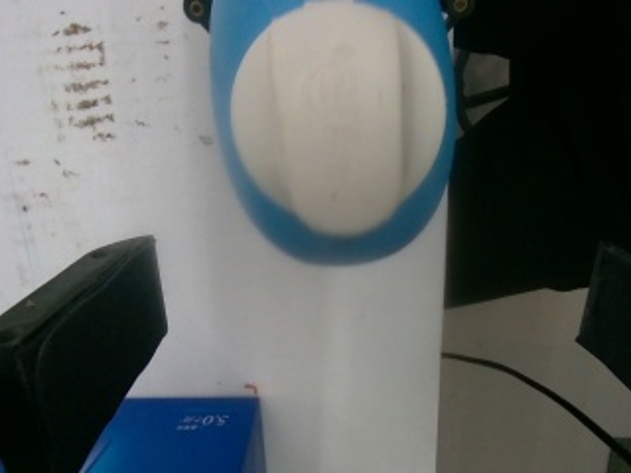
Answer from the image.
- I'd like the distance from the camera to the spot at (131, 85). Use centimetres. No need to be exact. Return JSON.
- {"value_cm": 28}
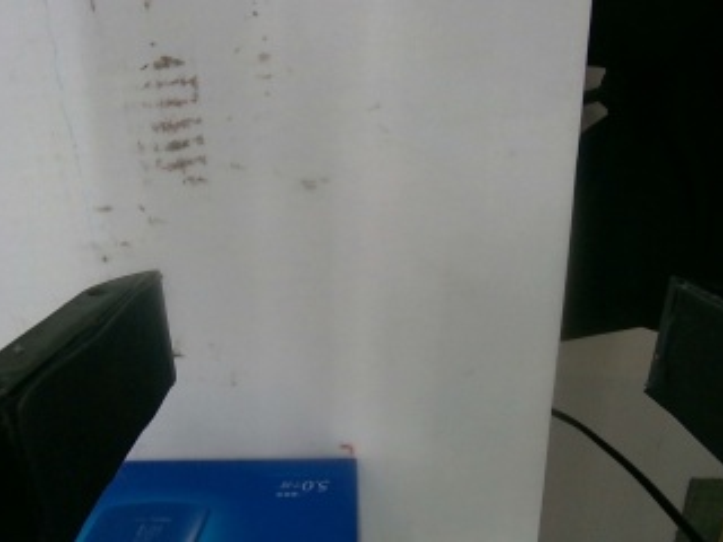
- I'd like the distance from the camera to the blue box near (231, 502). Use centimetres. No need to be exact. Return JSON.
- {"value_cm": 31}
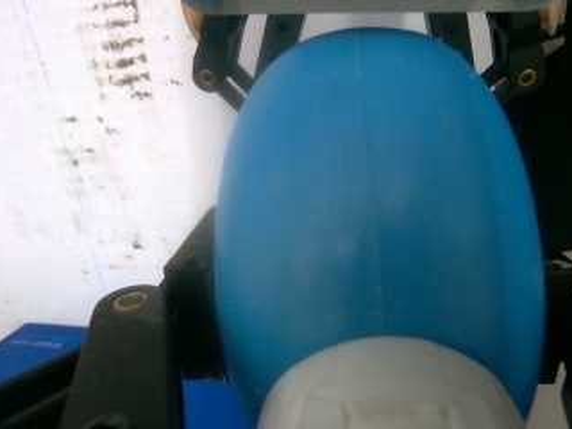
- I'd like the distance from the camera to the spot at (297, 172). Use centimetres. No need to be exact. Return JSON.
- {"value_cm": 7}
